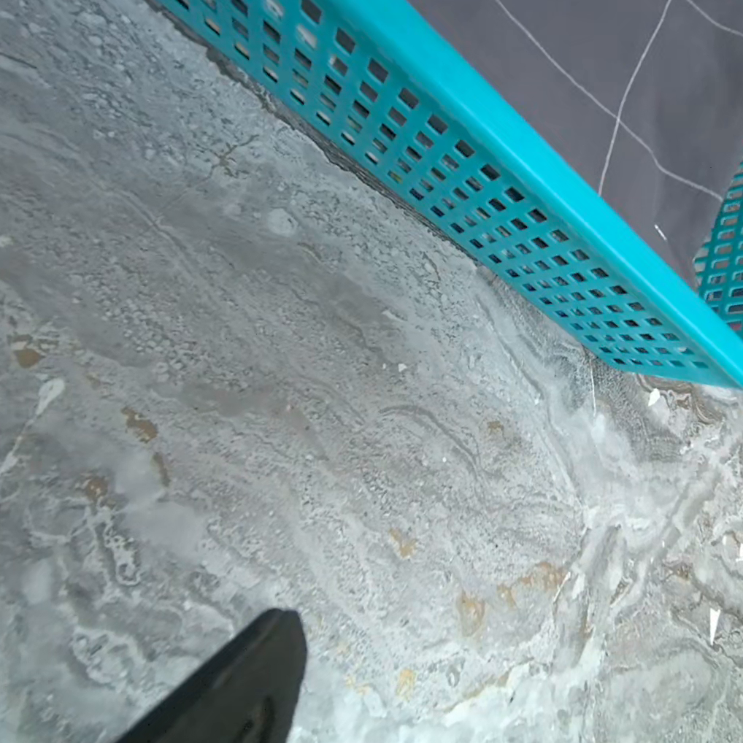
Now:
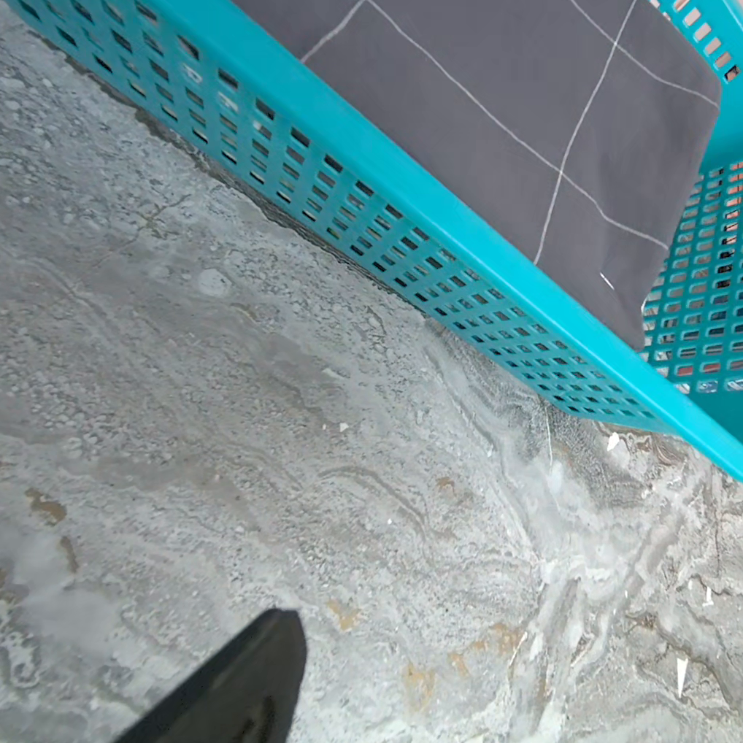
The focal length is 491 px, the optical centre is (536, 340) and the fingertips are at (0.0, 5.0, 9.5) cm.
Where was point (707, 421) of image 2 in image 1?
out of view
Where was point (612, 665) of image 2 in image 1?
[648, 609]
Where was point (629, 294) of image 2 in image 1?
[682, 246]
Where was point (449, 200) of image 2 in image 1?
[527, 132]
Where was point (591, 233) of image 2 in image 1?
[647, 182]
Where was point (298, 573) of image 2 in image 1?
[362, 501]
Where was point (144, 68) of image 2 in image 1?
[222, 2]
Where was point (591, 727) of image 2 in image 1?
[628, 664]
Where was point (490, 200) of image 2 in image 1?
[557, 137]
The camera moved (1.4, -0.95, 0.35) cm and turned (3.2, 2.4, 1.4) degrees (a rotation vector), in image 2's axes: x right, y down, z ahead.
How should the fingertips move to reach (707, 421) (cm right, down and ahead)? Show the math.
In image 1: out of view, so can't triangulate
Estimated depth ≈ 17.8 cm
Right of the camera = (x − centre x) × depth / focal length = (707 − 536) × 17.8 / 491 = 6.2 cm
Down from the camera = (y − centre y) × depth / focal length = (421 − 340) × 17.8 / 491 = 2.9 cm
Offset = (right, down, depth) − fingertips = (6.2, 2.9, 17.8) − (0.0, 5.0, 9.5) = (6.2, -2.1, 8.3) cm
Between the fingers? no
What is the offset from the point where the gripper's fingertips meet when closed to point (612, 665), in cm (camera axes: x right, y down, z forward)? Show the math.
In image 1: (648, 609)
Lens distortion: small
With the camera's turn undone = (648, 609) rotated by (-3.2, -2.4, -1.4) degrees = (637, 640)
Parallax in x = 637 − 612 = 25 px
Pixels from centre = 637 − 536 = 101 px
Depth = (focal length × move right − pixels from centre × move ahead) / parallax = (491 × 1.4 − 101 × 0.35) / 25 = (687.4 − 35.35) / 25 = 652.05 / 25 = 26.1 cm
Right of the camera ≈ 4.0 cm
Down from the camera ≈ 16.2 cm
Offset = (right, down, depth) − fingertips = (4.0, 16.2, 26.1) − (0.0, 5.0, 9.5) = (4.0, 11.2, 16.6) cm
Between the fingers? no
